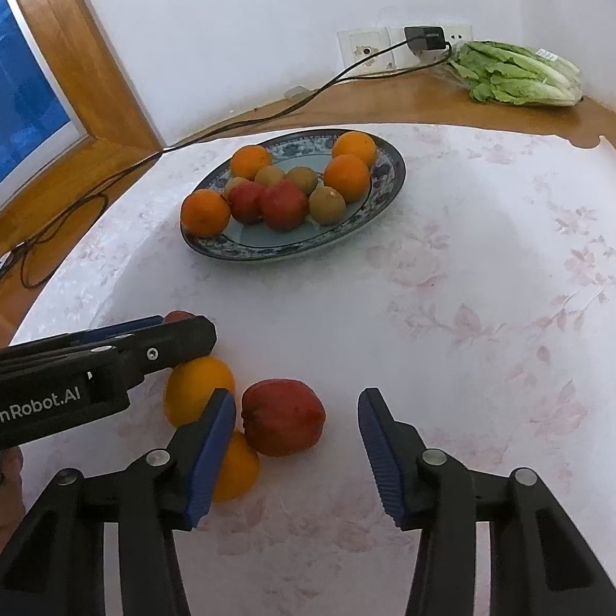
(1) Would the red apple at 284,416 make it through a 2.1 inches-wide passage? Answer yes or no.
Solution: Yes.
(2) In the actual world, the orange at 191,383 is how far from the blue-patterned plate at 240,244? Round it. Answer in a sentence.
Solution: The 3D distance between the orange at 191,383 and the blue-patterned plate at 240,244 comes to 5 inches.
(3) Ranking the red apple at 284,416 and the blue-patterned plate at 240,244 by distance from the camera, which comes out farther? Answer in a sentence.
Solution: Between the blue-patterned plate at 240,244 and the red apple at 284,416, the one that lies farther from the camera is the blue-patterned plate.
